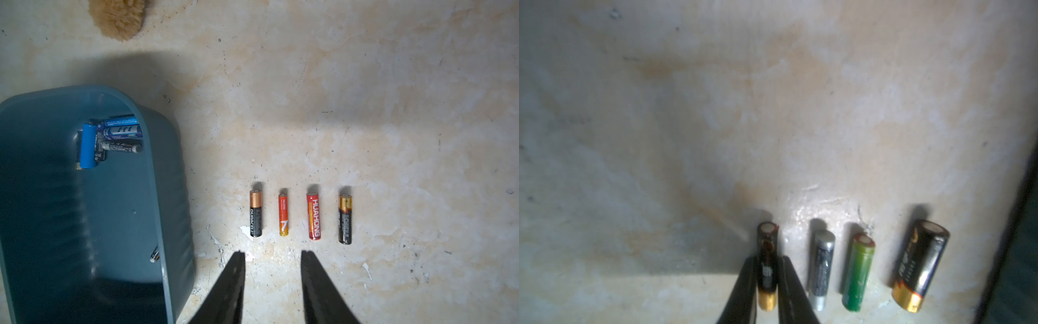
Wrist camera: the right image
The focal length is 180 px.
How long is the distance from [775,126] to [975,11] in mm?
92

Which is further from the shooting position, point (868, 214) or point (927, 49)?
point (868, 214)

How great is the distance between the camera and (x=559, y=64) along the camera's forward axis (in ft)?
0.21

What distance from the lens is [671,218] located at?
83 millimetres

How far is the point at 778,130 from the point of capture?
7.8 centimetres

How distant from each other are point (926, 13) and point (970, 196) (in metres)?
0.09

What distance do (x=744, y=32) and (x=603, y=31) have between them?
4.7cm

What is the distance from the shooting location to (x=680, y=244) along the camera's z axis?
0.09 meters

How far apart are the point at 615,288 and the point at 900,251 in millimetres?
155

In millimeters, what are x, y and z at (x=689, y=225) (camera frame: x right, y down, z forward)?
(-38, 28, 85)

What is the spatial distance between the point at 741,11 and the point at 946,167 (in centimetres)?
11.8

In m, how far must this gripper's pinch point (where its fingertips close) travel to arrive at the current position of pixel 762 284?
0.01

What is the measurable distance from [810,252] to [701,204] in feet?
0.20

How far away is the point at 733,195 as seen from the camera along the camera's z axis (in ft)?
0.28

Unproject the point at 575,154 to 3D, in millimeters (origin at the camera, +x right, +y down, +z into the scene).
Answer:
(-77, -3, 71)

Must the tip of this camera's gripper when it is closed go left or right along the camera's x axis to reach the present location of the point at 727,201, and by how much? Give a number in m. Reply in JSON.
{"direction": "left", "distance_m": 0.021}

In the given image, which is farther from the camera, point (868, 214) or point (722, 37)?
point (868, 214)

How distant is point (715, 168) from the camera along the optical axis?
7.9 centimetres

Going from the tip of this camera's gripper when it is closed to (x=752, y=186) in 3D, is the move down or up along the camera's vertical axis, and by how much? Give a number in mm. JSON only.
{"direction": "up", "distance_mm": 40}

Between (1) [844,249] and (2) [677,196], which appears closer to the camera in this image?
(2) [677,196]

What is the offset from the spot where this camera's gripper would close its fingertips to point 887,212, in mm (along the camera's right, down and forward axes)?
(62, -25, 2)

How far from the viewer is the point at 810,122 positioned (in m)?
0.08

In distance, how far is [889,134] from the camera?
0.278 ft

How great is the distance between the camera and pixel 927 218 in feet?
0.33

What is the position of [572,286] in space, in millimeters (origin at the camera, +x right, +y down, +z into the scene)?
(-96, 56, 87)
